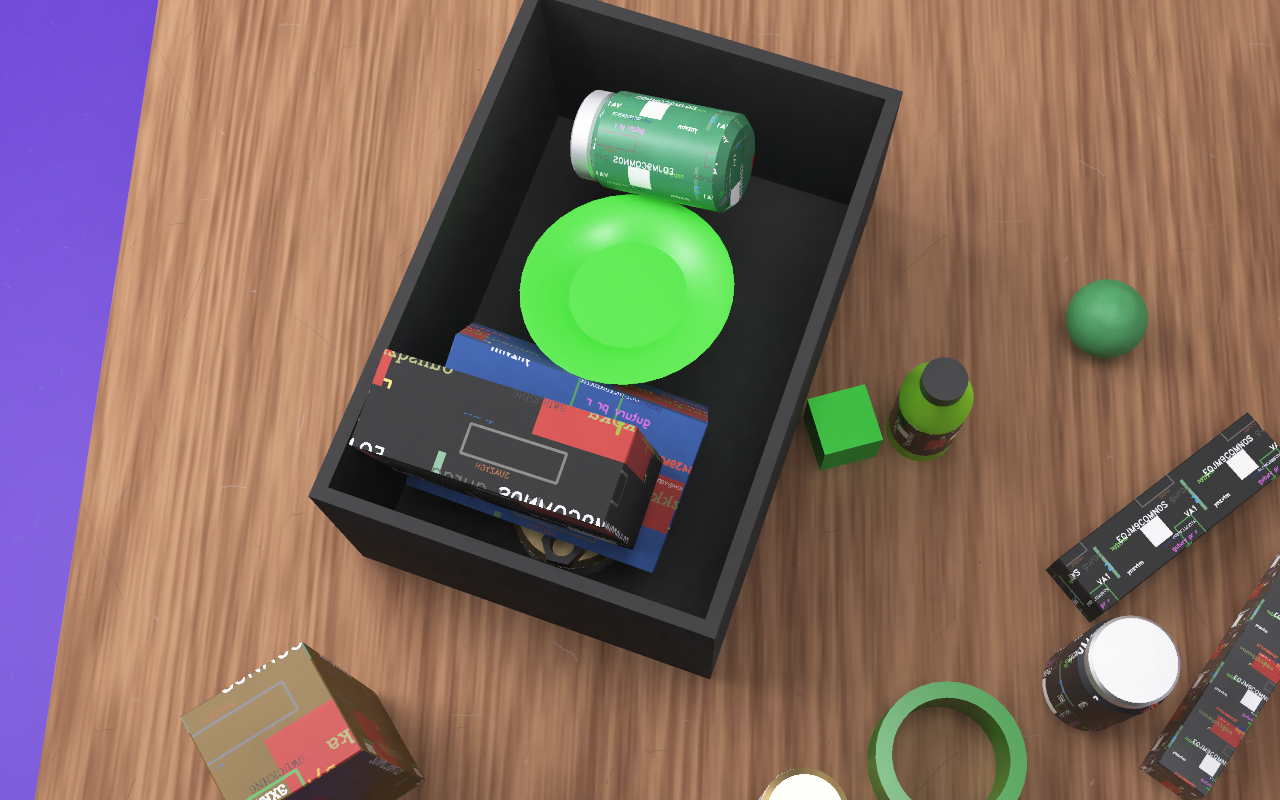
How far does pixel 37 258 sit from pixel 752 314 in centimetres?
112.4

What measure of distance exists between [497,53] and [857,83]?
1.099 ft

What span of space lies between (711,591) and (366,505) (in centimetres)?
27.0

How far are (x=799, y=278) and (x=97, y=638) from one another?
0.56 m

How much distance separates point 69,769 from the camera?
1.06 metres

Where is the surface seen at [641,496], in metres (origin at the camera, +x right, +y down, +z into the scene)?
(0.001, 0.059, 0.955)

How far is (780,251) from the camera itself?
45.82 inches

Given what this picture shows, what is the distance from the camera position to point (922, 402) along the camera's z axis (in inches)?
40.53

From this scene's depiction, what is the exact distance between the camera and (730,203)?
3.314 feet

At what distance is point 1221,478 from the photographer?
1063 millimetres

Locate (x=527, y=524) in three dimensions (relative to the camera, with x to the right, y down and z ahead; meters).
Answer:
(-0.072, 0.080, 1.000)

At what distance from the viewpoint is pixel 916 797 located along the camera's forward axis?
3.418ft

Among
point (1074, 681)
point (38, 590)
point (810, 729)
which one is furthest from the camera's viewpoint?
point (38, 590)

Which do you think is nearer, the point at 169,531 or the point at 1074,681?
the point at 1074,681

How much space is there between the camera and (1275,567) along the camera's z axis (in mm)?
1062

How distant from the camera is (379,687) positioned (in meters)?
1.07

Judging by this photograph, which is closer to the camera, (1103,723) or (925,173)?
(1103,723)
